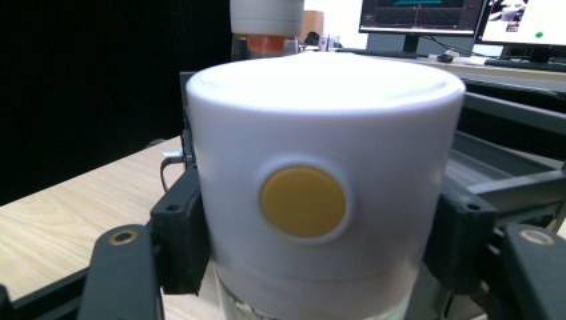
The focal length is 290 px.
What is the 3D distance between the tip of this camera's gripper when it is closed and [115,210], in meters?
0.378

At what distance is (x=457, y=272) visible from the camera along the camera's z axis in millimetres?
74

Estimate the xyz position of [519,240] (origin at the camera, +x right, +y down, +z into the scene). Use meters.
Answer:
(0.052, 0.018, 0.063)

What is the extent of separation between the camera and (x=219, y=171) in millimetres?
64

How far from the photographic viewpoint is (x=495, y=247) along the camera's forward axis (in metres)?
0.073

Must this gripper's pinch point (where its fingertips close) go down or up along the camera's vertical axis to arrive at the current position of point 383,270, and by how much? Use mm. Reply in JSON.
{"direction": "down", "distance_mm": 19}

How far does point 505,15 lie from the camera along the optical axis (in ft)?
4.648

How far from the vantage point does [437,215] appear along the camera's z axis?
8.0cm

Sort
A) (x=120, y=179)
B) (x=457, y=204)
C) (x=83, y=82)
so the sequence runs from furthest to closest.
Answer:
(x=83, y=82) > (x=120, y=179) > (x=457, y=204)

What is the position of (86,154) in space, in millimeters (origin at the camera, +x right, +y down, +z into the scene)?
(-882, -27, 1297)

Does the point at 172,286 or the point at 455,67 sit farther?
the point at 455,67

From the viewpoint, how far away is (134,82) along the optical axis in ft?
4.703

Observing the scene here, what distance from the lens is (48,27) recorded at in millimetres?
1059

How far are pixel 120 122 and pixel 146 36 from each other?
1.459 feet

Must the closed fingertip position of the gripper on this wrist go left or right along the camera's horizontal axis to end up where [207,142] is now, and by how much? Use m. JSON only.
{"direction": "left", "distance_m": 0.025}

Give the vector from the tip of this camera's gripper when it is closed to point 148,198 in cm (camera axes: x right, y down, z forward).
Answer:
(-20.8, 5.0, 32.1)

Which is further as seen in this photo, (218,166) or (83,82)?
(83,82)

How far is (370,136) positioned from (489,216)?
0.142 ft

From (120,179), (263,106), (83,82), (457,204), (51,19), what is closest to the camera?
(263,106)

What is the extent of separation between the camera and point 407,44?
1753 mm

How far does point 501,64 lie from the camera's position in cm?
138.6

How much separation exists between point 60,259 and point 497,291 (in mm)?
383

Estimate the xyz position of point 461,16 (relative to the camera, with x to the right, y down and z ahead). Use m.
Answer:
(0.954, -0.766, 1.537)

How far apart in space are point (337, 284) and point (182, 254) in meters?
0.039

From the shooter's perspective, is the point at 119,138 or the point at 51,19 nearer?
the point at 51,19

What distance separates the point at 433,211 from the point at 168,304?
0.892ft

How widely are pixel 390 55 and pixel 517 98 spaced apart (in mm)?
1006
